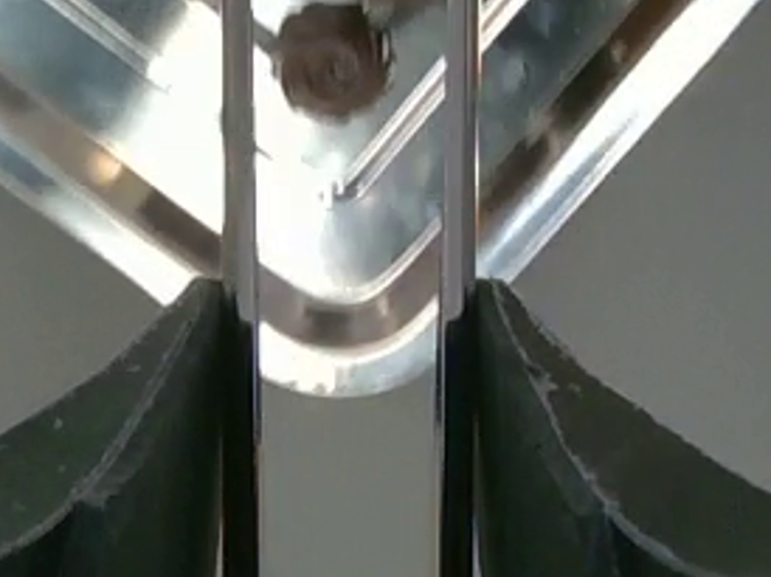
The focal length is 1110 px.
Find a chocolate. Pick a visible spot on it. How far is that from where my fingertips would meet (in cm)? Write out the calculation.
Where the fingertips would meet: at (352, 300), depth ≈ 14.9 cm
Chocolate: at (336, 57), depth ≈ 25.3 cm
Forward = object depth - fingertip depth = 25.3 - 14.9 = 10.4 cm
Right of the fingertips ≈ -0.6 cm
Down from the fingertips ≈ -4.1 cm
Total distance = √(forward² + right² + down²) = √(10.4² + (-0.6)² + (-4.1)²) = 11.2 cm
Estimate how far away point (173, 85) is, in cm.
27.1
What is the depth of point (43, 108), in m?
0.27
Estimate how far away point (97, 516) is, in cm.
7.2
